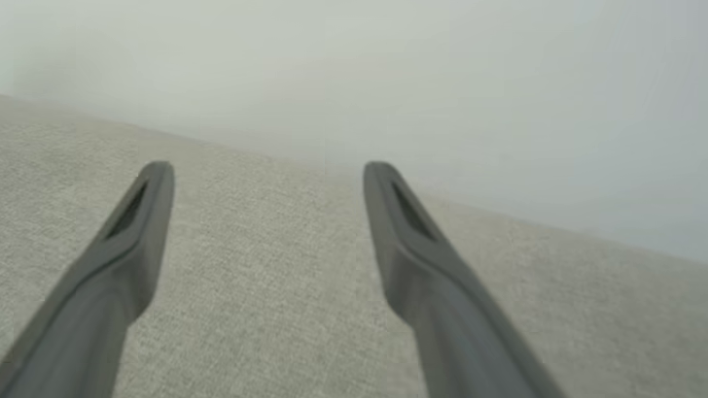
Pixel (x=229, y=44) is how far from the camera? 51.2 centimeters
Which has the larger depth value, pixel (x=189, y=289) or pixel (x=323, y=14)? Pixel (x=323, y=14)
Which lies at a shorter distance from the camera: pixel (x=410, y=375) or pixel (x=243, y=263)? Pixel (x=410, y=375)
